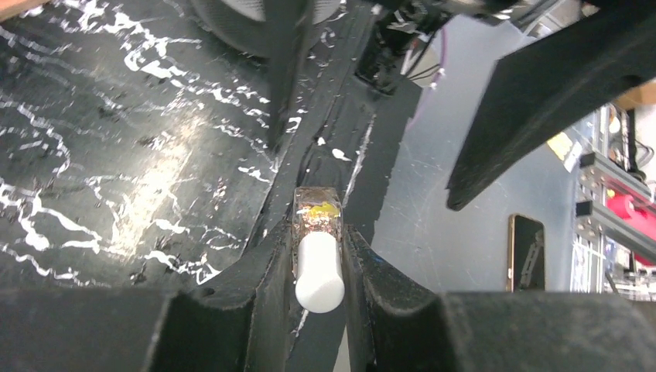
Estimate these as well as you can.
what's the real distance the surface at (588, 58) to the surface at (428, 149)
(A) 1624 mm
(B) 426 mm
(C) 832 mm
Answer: (B)
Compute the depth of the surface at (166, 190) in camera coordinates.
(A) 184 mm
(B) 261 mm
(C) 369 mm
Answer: (C)
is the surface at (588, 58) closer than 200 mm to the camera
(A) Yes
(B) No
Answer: (A)
